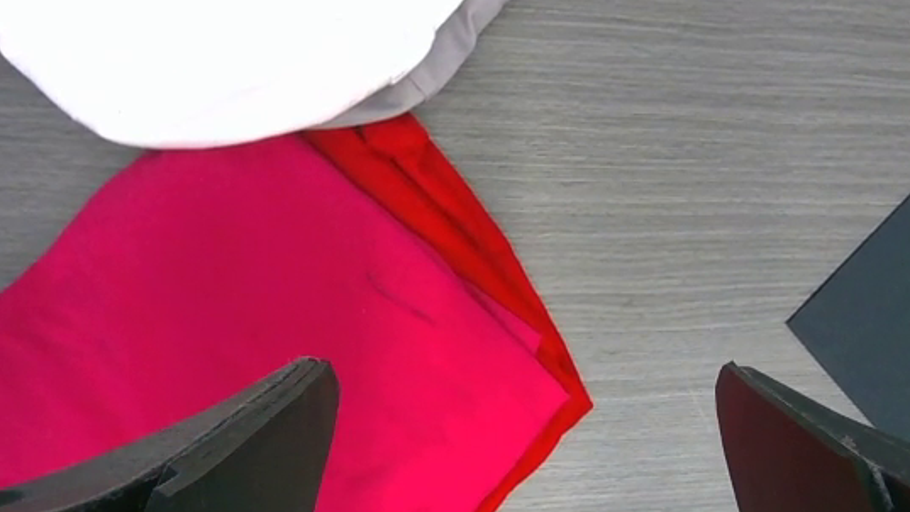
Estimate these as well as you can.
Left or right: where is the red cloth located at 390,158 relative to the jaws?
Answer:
left
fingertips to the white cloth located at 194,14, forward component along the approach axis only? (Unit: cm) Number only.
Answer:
19.9
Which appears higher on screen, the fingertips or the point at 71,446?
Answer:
the fingertips
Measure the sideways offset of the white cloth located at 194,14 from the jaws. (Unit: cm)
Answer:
left: 14.6
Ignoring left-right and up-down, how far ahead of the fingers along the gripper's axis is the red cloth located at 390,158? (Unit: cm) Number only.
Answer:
17.1
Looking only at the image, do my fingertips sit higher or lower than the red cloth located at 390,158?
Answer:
lower
